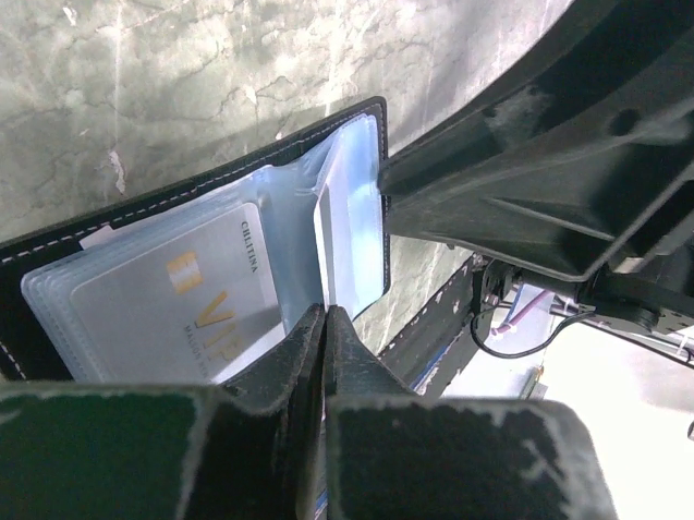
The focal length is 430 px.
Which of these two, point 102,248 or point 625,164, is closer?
point 102,248

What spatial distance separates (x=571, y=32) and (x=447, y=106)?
3.64 inches

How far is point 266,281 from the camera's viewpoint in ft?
0.48

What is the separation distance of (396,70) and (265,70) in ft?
0.25

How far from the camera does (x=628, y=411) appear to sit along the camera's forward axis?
912mm

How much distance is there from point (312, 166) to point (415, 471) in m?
0.13

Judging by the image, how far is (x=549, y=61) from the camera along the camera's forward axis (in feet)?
0.49

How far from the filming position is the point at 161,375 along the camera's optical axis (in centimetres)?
12.2

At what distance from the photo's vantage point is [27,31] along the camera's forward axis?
8.8 centimetres

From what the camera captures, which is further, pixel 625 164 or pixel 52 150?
pixel 625 164

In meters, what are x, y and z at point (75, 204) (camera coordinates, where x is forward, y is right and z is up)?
(0.104, -0.067, 0.014)

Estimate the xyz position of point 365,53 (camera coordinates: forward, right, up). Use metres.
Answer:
(0.172, 0.007, 0.083)

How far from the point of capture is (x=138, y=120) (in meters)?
0.11

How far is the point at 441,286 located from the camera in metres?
0.31

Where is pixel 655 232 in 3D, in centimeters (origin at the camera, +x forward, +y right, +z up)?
(15.2, 11.1, 1.0)

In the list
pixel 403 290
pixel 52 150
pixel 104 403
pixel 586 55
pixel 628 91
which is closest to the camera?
pixel 104 403

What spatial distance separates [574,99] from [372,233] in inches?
3.77

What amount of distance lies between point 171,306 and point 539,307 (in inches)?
24.52

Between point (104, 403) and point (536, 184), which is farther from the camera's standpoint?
point (536, 184)

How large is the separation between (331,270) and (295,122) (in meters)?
0.06

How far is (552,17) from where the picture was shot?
330 mm

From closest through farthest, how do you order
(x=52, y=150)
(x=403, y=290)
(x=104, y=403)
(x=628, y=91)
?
(x=104, y=403)
(x=52, y=150)
(x=628, y=91)
(x=403, y=290)

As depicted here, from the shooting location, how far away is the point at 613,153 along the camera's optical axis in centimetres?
14.1
